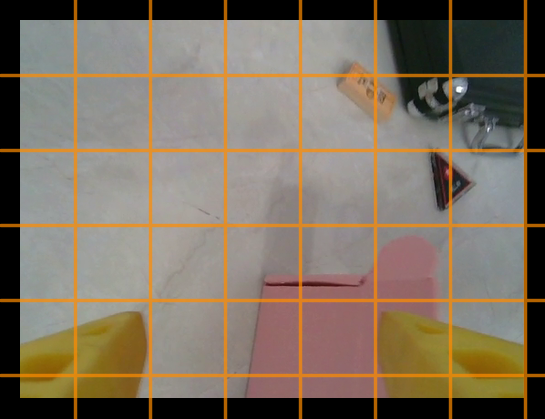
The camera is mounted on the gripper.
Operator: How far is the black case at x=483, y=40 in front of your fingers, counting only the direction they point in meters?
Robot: That'd be 0.330m.
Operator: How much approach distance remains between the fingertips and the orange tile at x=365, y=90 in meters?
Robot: The orange tile at x=365, y=90 is 0.290m ahead.
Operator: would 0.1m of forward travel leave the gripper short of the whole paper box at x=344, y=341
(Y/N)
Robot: N
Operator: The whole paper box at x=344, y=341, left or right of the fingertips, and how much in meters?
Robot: It comes to 0.042m right.
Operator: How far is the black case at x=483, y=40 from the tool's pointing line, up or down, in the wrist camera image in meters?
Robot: That's 0.057m up, gripper frame.
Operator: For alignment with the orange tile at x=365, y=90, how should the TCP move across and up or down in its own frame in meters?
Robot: 0.105m right and 0.012m up to line up with the orange tile at x=365, y=90.
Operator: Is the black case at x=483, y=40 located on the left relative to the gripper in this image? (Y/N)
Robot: N
